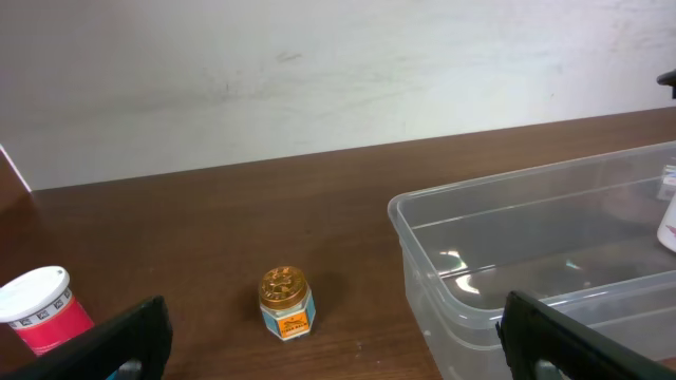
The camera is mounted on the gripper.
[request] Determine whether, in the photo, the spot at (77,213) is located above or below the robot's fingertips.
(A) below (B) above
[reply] (B) above
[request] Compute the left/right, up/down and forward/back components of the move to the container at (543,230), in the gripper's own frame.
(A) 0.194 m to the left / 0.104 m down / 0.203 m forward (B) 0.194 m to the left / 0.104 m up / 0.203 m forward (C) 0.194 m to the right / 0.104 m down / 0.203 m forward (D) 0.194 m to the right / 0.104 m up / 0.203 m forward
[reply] (C) 0.194 m to the right / 0.104 m down / 0.203 m forward
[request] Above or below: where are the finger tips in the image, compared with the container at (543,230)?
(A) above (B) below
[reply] (B) below
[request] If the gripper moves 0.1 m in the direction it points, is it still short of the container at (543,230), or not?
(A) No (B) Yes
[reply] (B) Yes
